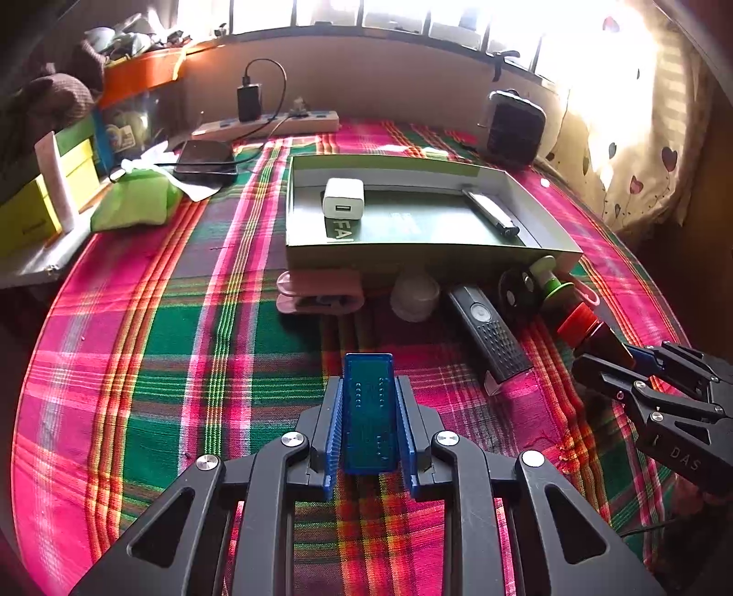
**Question:** I'd like to know which is nearer the camera: the green pouch located at (x=133, y=202) or the plaid cloth located at (x=161, y=367).
**Answer:** The plaid cloth is nearer.

**Question:** I'd like to know which is nearer the camera: the power strip located at (x=270, y=126) or the phone located at (x=206, y=161).
**Answer:** The phone is nearer.

**Question:** I'd like to know which is nearer the camera: the translucent blue rectangular block located at (x=369, y=404) or the spot at (x=404, y=361).
**Answer:** The translucent blue rectangular block located at (x=369, y=404) is nearer.

**Question:** I'd like to know which is nearer the camera: the white charger located at (x=342, y=197) or the green open box located at (x=412, y=255).
**Answer:** The green open box is nearer.

